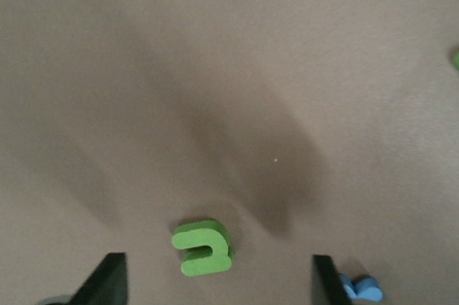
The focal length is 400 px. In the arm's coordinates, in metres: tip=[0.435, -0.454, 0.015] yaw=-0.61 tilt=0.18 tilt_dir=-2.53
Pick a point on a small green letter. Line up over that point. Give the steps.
Small green letter: pixel (202, 248)
Where the gripper would land: (222, 262)
Offset right in the picture ≈ -0.010 m
Offset up in the picture ≈ 0.003 m
Picture right, in the arm's axes = (cos(yaw), sin(yaw)) = (cos(-0.61), sin(-0.61)) = (0.820, -0.573)
Picture up, in the arm's axes = (-sin(yaw), cos(yaw)) = (0.573, 0.820)
Move = offset right * picture right + offset up * picture up = -0.010 * (0.820, -0.573) + 0.003 * (0.573, 0.820) = (-0.006, 0.008) m
New position = tip + move = (0.435, -0.454) + (-0.006, 0.008) = (0.429, -0.446) m
Length of the move = sqrt((-0.006)^2 + 0.008^2) = 0.010 m
Lined up before moving (within 0.02 m)? 0.010 < 0.02, so yes
